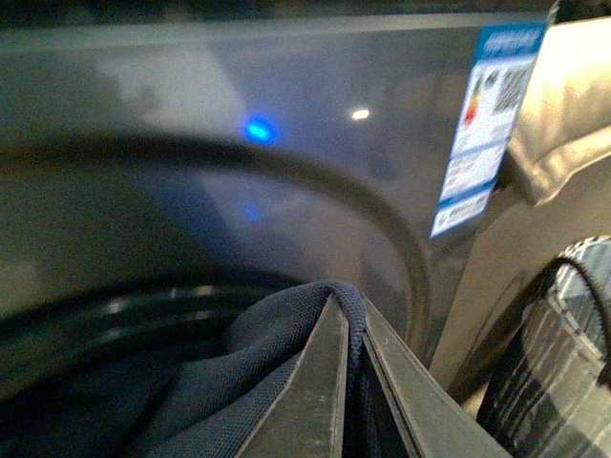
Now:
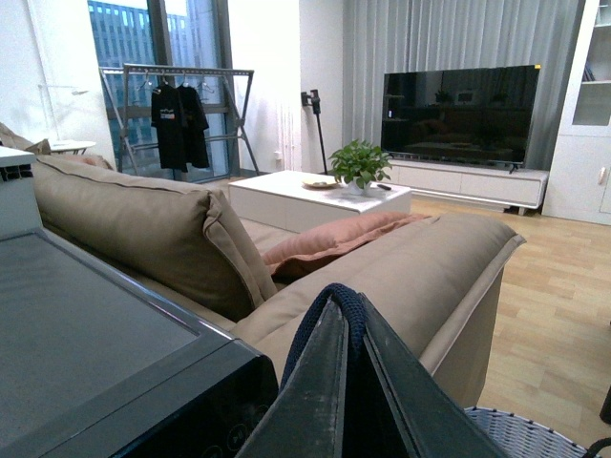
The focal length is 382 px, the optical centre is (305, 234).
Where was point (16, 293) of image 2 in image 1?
out of view
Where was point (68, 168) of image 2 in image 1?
out of view
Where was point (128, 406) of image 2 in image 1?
out of view
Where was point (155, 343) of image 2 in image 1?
out of view
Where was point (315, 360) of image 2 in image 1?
on the gripper
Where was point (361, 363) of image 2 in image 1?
on the gripper
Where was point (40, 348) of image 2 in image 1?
out of view
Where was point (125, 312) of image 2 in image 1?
out of view
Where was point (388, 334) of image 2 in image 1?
on the gripper
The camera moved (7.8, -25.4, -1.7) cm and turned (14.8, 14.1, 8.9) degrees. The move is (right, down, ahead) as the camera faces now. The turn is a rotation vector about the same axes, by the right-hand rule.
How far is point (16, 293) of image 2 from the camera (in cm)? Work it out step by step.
Same point in image 1: out of view, so can't triangulate
Depth by eye ≈ 41.7 cm
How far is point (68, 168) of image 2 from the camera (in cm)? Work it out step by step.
Same point in image 1: out of view, so can't triangulate
Depth by eye ≈ 96.7 cm
